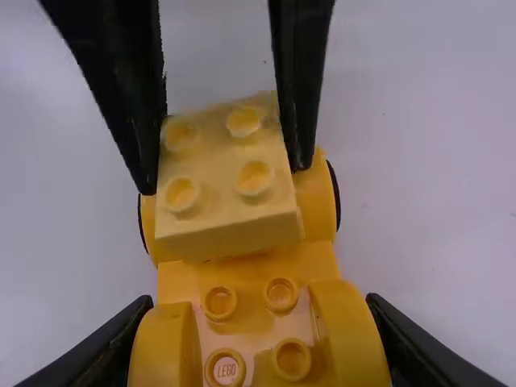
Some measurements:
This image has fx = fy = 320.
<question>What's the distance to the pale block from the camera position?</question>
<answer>The camera sees the pale block at a depth of 7.2cm.</answer>
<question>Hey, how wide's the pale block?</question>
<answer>The real-world width of the pale block is close to 3.1cm.</answer>
